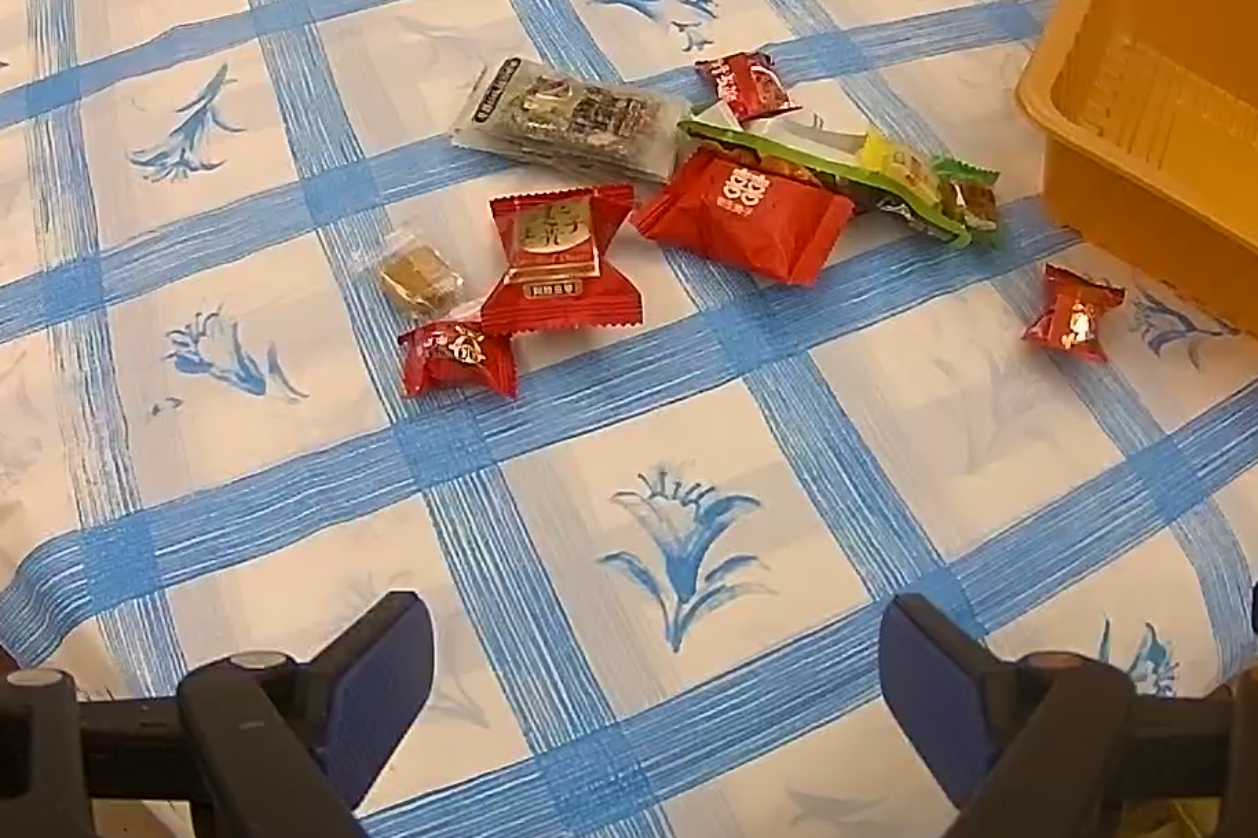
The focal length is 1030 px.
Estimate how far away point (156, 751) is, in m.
0.085
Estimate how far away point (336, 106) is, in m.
0.401
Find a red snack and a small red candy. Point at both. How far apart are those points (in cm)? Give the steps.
Red snack: pixel (754, 220), depth ≈ 35.3 cm
Small red candy: pixel (442, 357), depth ≈ 32.1 cm
Difference in the image plane ≈ 11.2 cm
Depth difference = 35.3 - 32.1 = 3.2 cm
Straight-line distance = √(difference in the image plane² + depth difference²) = √(11.2² + 3.2²) = 11.6 cm
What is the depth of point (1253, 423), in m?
0.356
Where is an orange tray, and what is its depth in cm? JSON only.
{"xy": [1251, 152], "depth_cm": 44.4}
